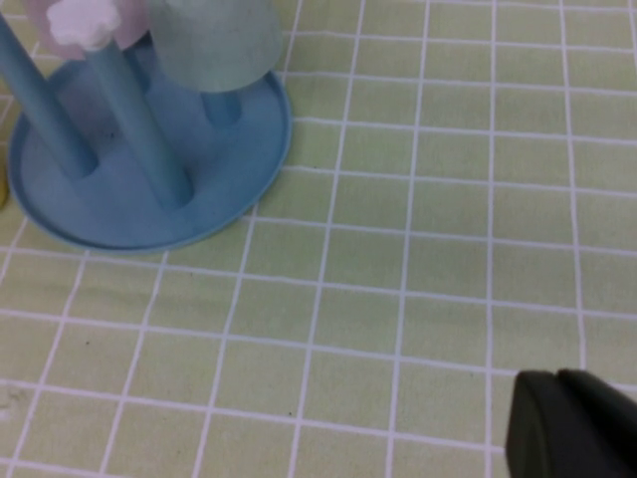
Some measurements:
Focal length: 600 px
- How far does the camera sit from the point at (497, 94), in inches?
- 16.6 inches
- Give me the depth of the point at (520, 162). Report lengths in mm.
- 394 millimetres
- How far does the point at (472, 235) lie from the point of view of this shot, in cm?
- 37.0 centimetres
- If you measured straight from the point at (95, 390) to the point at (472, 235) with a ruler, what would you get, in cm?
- 23.8 centimetres
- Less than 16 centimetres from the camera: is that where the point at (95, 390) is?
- Nope
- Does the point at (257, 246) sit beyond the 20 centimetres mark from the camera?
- Yep
